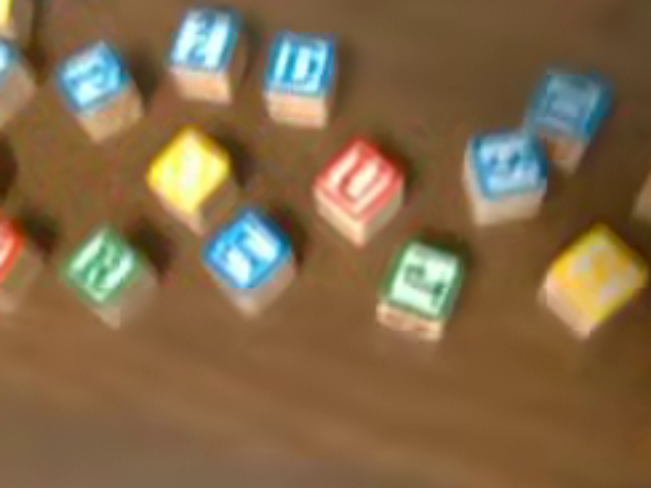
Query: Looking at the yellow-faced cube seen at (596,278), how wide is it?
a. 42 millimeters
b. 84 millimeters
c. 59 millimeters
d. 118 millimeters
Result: a. 42 millimeters
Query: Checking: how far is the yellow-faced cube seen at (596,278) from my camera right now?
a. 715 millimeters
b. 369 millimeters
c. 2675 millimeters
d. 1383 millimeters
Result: b. 369 millimeters
